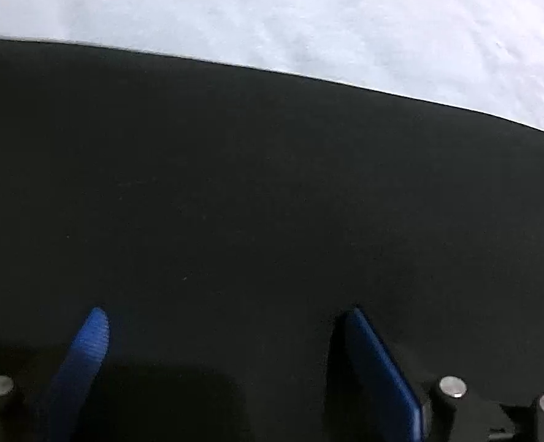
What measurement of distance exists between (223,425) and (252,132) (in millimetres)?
109

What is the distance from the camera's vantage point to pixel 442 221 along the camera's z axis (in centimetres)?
15.1

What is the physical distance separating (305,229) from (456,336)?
74 mm

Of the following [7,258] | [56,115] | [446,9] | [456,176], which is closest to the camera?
[7,258]

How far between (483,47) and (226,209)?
23.6 cm

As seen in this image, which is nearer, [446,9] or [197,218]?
[197,218]

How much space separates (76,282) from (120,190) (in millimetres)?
37

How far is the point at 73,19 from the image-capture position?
17.0cm

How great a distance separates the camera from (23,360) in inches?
3.79

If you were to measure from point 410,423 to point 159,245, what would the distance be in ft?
0.306

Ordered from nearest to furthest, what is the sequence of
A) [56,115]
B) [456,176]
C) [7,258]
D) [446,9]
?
[7,258] < [56,115] < [456,176] < [446,9]

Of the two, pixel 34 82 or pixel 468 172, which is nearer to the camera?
pixel 34 82

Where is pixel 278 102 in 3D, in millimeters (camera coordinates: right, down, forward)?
(4, -51, 161)

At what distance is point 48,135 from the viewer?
132 mm

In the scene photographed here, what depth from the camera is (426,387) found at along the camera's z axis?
79 mm

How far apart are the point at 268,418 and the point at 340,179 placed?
3.64 inches

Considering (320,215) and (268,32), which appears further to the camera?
(268,32)

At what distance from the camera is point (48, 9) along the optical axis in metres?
0.172

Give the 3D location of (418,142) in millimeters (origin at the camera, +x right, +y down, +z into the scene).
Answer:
(70, -37, 168)

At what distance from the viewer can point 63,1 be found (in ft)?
0.580

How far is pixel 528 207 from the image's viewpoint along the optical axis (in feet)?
0.558

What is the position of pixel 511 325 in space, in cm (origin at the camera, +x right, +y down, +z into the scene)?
(10.8, 4.6, 13.9)

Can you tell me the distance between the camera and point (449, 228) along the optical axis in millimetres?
151
